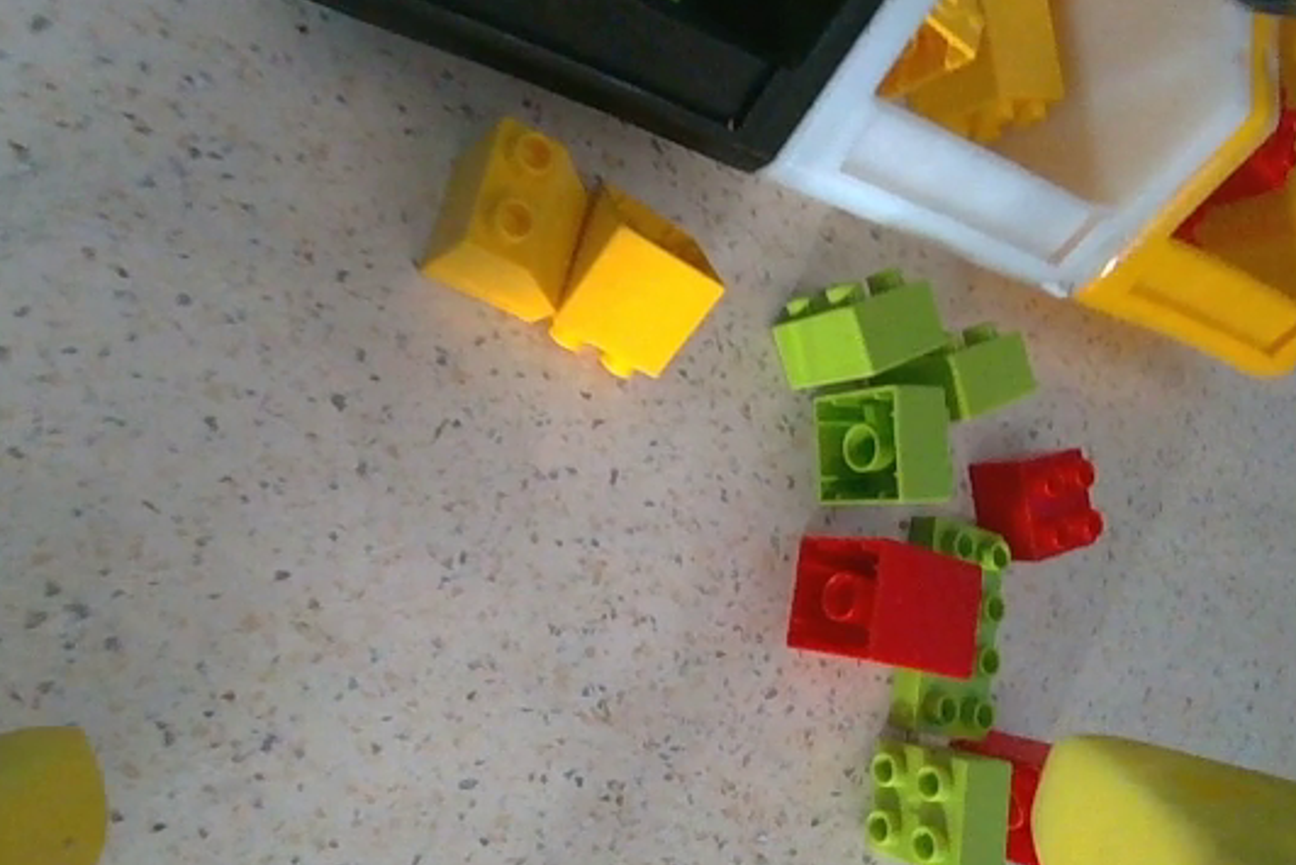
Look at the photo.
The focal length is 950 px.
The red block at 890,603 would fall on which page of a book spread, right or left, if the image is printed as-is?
right
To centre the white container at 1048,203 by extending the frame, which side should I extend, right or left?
right
